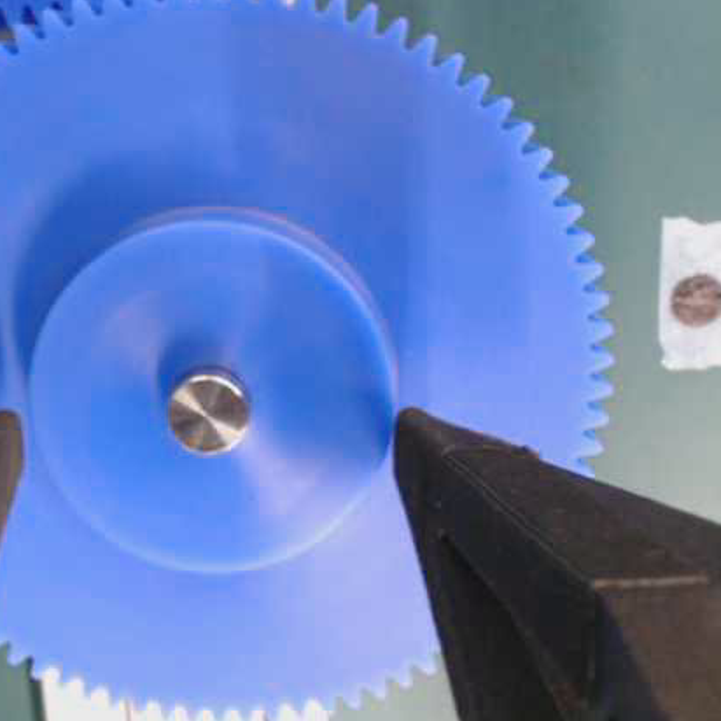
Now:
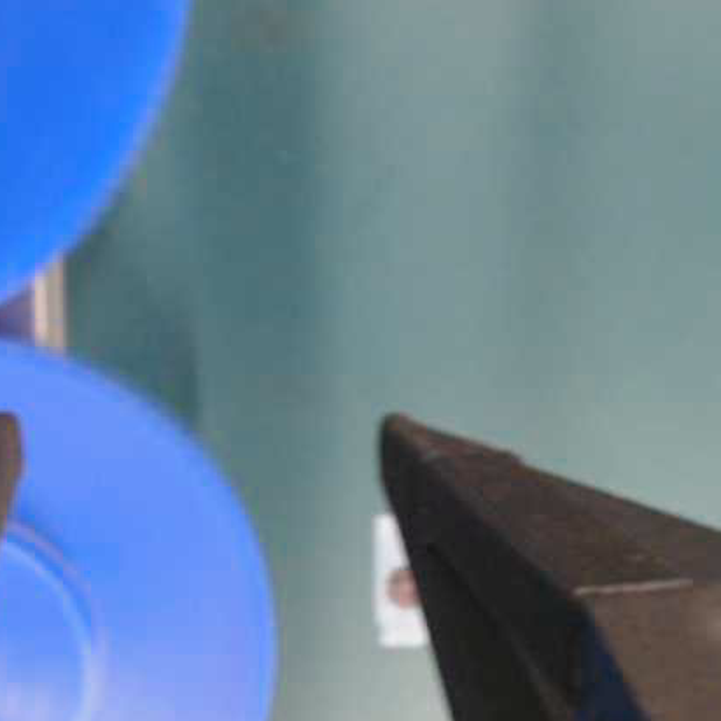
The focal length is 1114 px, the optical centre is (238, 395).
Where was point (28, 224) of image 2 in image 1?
out of view
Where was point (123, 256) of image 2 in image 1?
out of view
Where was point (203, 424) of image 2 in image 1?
hidden
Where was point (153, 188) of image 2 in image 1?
out of view
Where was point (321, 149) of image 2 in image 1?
out of view
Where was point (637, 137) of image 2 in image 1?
out of view
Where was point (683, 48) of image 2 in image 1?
out of view
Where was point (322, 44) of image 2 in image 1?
out of view
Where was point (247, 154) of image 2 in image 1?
out of view
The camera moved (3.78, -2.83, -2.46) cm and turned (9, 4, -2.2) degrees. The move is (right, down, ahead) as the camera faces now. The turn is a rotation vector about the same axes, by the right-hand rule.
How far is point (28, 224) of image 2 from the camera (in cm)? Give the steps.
Match in image 1: out of view, so can't triangulate
Depth ~ 19.8 cm
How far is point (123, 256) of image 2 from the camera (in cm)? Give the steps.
Match in image 1: out of view, so can't triangulate
Depth ~ 24.7 cm
